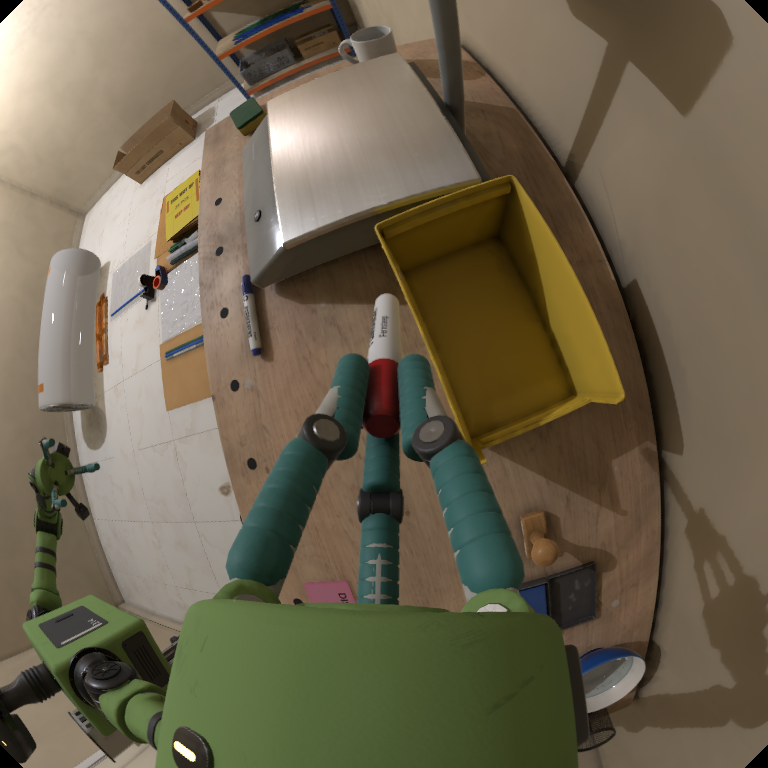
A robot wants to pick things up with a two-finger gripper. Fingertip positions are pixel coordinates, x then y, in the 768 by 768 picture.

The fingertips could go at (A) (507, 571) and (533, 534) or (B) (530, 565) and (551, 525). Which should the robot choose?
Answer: B

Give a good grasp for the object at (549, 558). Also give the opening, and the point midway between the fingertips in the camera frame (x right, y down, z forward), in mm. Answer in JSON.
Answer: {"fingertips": [[521, 557], [560, 533]], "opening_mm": 52, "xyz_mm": [179, 184, 298]}

